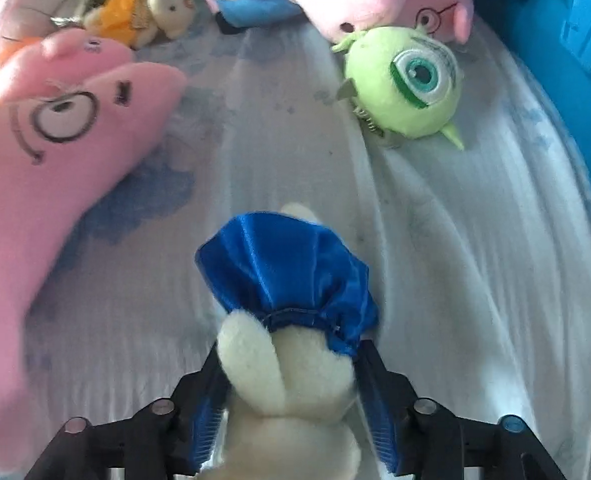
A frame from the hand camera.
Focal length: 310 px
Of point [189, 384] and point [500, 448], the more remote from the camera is point [189, 384].
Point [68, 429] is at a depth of 2.2 in.
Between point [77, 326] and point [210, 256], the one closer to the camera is point [210, 256].
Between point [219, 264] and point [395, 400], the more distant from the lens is point [219, 264].
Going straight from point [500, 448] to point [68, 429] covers 4.6 in.
